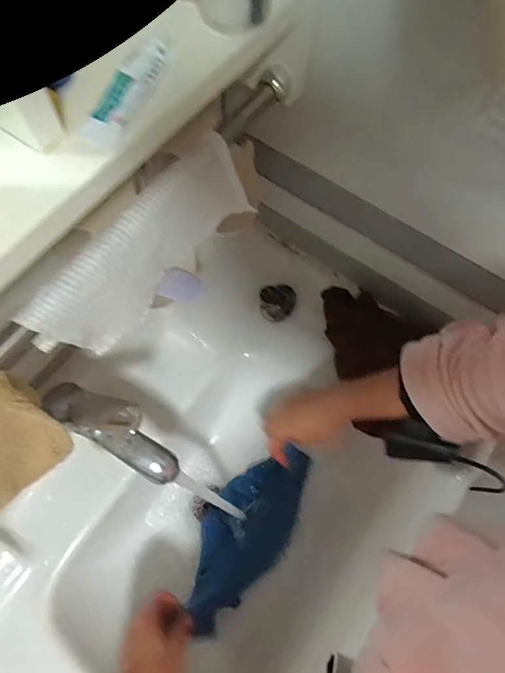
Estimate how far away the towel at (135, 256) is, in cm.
34.6
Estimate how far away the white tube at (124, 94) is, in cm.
25.0
